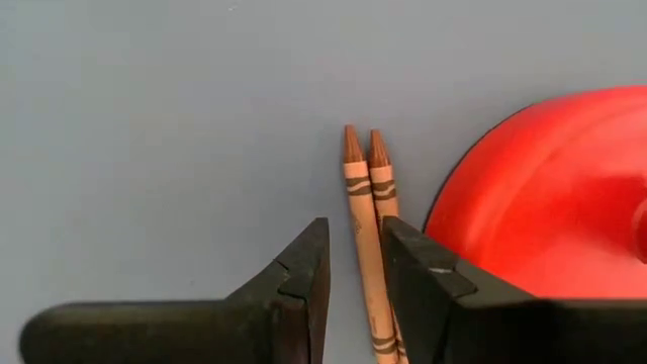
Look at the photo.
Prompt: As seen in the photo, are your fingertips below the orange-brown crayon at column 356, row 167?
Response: Yep.

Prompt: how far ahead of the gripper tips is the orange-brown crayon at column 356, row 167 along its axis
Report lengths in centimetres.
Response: That'd be 1.4 cm.

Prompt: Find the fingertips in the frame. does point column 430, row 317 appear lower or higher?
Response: In the frame, point column 430, row 317 appears lower than the fingertips.

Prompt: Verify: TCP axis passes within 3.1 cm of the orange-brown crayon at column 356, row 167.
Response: yep

